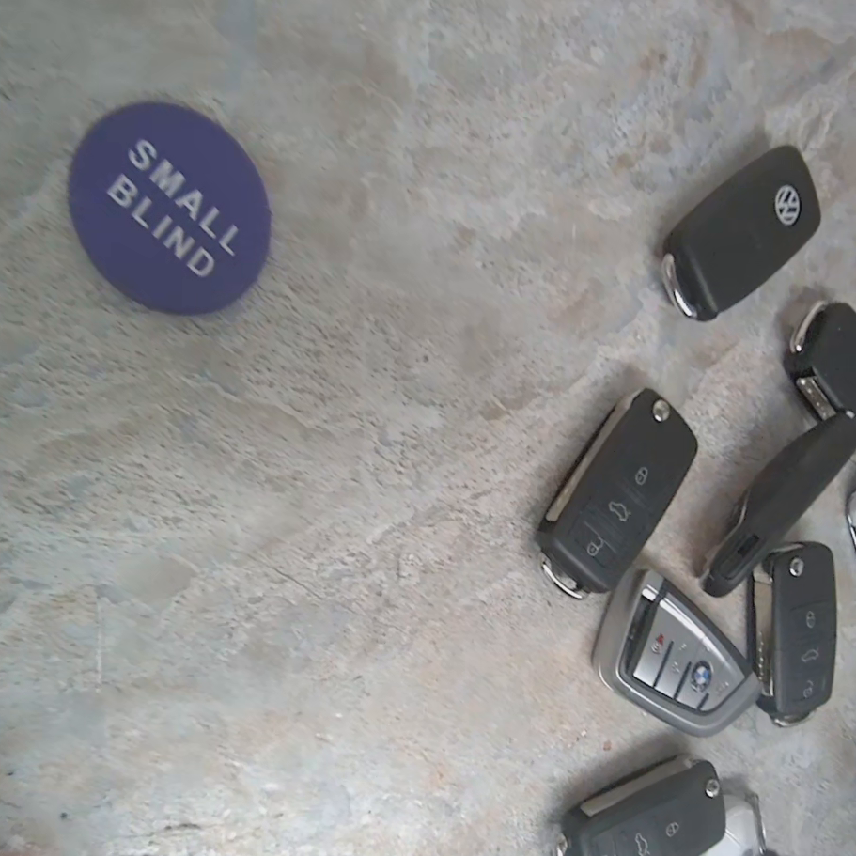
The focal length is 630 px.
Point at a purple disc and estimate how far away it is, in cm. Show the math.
Pixel: (165, 184)
Edge pixels: (103, 275), (236, 142)
Size in pixels = √((236 - 103)² + (275 - 142)²) = 188 px
Physical size ≈ 4.6 cm
Depth = focal length × physical size / size in pixels = 630 × 4.6 / 188 = 15.4 cm
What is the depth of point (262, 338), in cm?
17.2
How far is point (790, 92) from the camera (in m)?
0.234
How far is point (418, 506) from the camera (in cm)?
19.3
